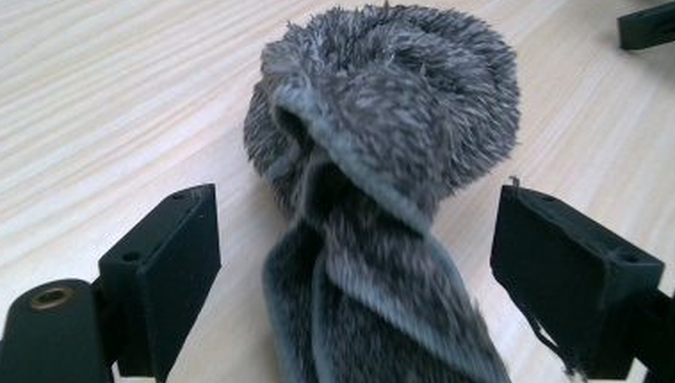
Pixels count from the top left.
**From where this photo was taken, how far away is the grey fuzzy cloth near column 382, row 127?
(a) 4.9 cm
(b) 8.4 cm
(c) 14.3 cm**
b

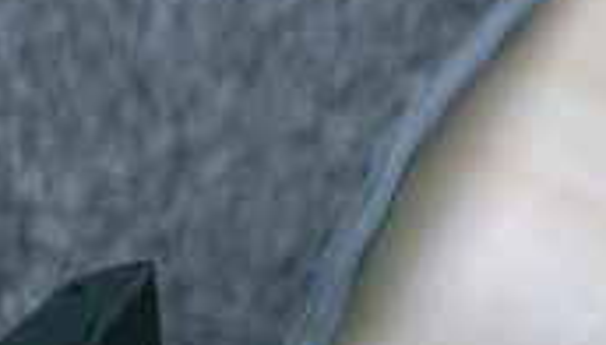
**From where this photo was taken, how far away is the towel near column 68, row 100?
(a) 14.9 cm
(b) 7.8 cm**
a

